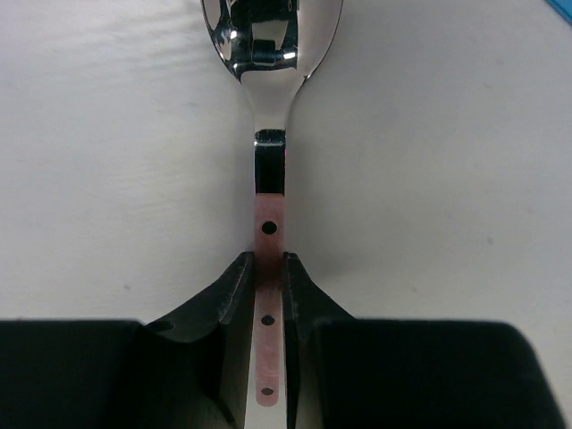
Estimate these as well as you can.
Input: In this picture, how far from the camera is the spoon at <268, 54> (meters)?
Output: About 0.11 m
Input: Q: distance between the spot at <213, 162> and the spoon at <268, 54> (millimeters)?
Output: About 45 mm
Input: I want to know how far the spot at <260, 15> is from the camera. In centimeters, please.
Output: About 10 cm
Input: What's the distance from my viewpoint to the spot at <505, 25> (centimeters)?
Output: About 12 cm
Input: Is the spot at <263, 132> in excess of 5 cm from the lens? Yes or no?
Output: Yes
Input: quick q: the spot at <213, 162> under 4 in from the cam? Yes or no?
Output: No
